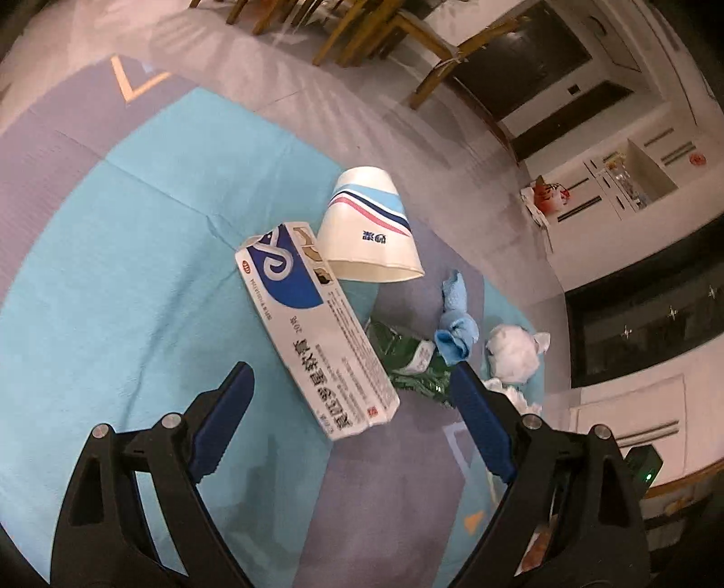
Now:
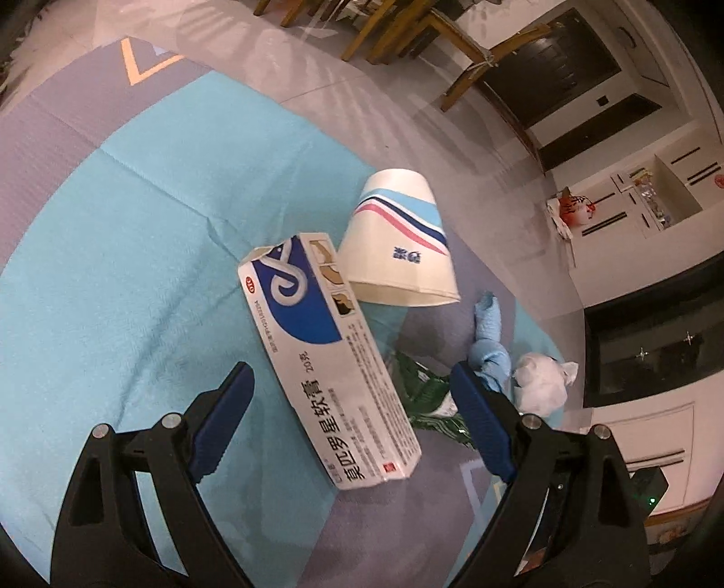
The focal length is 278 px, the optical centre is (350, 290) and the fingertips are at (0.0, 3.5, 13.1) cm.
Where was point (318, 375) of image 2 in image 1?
[306, 335]
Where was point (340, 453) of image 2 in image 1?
[330, 403]
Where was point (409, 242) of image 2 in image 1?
[375, 226]
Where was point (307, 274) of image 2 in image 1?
[292, 254]
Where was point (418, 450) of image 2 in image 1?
[396, 398]
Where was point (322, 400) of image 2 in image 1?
[311, 356]
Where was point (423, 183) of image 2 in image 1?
[386, 178]
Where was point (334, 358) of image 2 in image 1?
[318, 319]
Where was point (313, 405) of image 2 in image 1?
[303, 361]
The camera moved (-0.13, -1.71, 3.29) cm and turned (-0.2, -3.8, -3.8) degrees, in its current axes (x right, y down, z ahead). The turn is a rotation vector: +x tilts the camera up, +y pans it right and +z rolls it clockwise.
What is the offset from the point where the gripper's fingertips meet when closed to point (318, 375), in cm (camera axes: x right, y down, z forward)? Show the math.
Same point in image 1: (306, 335)
Lens distortion: small
Without the rotation = (306, 335) rotated by (0.2, 3.8, 3.8) degrees = (322, 331)
Shift in y = 331 − 375 = -44 px
Pixels from centre = 331 − 290 = 41 px
Depth = (focal length × move down − pixels from centre × move ahead) ÷ shift = (278 × (-1.71) − 41 × 3.29) ÷ (-44) = (-475.38 − 134.89) ÷ (-44) = -610.27 ÷ (-44) = 13.9 cm
Right of the camera ≈ -1.7 cm
Down from the camera ≈ 4.4 cm
Offset = (right, down, depth) − fingertips = (-1.7, 4.4, 13.9) − (0.0, 3.5, 13.1) = (-1.7, 0.9, 0.8) cm
Between the fingers? maybe
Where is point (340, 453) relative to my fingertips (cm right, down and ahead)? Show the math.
Same point in image 1: (330, 403)
Lens distortion: too large to triangulate
Depth by eye ≈ 12.7 cm
Right of the camera ≈ -0.5 cm
Down from the camera ≈ 8.5 cm
Offset = (right, down, depth) − fingertips = (-0.5, 8.5, 12.7) − (0.0, 3.5, 13.1) = (-0.5, 5.0, -0.4) cm
Between the fingers? no
